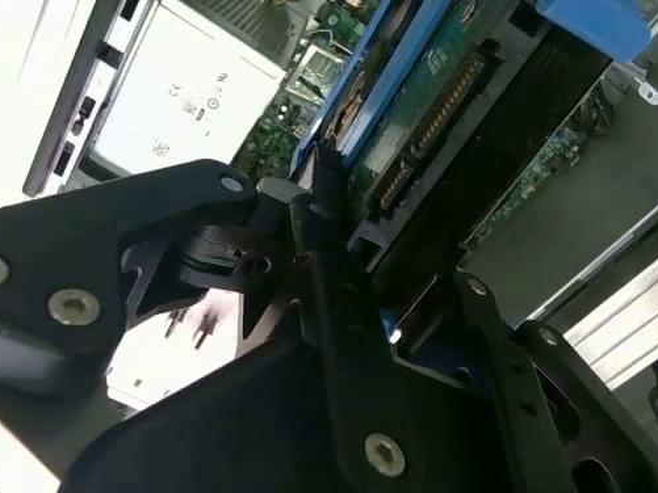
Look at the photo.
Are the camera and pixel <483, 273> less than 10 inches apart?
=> nope
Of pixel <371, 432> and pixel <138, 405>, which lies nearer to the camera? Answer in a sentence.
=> Out of pixel <371, 432> and pixel <138, 405>, closest to the camera is pixel <371, 432>.
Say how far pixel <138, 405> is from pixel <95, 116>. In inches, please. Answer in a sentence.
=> Pixel <95, 116> lies at a distance from pixel <138, 405> of about 20.2 inches.
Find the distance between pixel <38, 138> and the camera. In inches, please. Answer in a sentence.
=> Relative to the camera, pixel <38, 138> sits at a depth of 12.0 inches.
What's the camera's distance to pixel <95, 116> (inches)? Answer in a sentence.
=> The camera is separated from pixel <95, 116> by 11.8 inches.
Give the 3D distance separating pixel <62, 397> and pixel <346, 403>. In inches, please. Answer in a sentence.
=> In the real scene, pixel <62, 397> and pixel <346, 403> are separated by 1.5 inches, point to point.
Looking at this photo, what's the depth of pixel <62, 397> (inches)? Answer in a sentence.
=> Along the camera's viewing axis, pixel <62, 397> is 2.7 inches out.
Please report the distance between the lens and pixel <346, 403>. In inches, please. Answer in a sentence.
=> The photo places pixel <346, 403> at a depth of 2.8 inches.
